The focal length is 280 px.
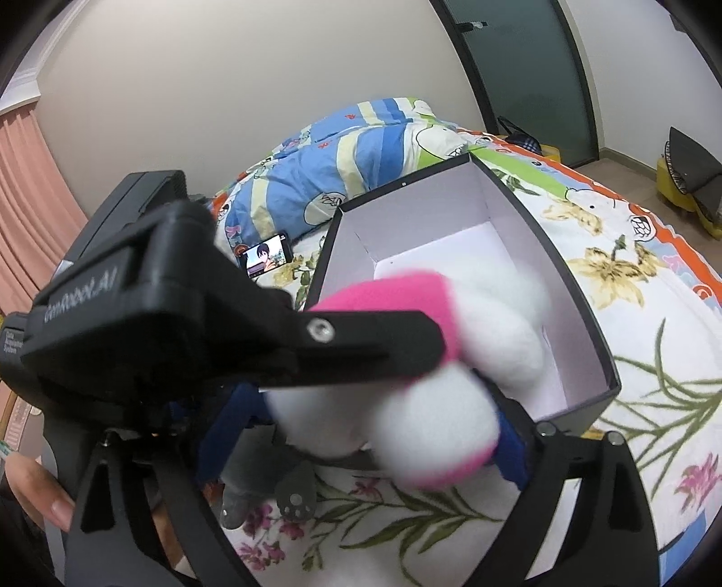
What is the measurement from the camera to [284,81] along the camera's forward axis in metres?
0.890

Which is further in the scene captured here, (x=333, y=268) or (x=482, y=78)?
(x=482, y=78)

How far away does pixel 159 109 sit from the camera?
0.823 metres

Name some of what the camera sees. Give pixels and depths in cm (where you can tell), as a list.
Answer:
- floral sheet (654, 316)
- grey plush (266, 479): 19.2 cm
- phone (266, 260): 63.8 cm
- blue striped quilt (343, 163): 52.6 cm

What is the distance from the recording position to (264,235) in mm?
634

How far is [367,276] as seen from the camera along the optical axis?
395 mm

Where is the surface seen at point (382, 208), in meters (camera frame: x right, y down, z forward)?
(0.028, -0.118, 0.373)

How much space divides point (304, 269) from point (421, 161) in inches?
13.01

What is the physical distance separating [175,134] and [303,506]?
1461 millimetres

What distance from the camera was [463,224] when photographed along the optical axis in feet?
1.242

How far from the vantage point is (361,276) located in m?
0.375

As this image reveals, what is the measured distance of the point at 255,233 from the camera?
2.073 ft

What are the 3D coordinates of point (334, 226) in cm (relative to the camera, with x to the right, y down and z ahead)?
(-3.7, -8.7, 35.2)

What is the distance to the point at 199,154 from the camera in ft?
3.328

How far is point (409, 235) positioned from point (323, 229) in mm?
296

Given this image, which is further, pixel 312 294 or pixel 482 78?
pixel 482 78

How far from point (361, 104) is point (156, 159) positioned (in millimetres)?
1030

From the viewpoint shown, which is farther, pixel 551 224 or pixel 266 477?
pixel 551 224
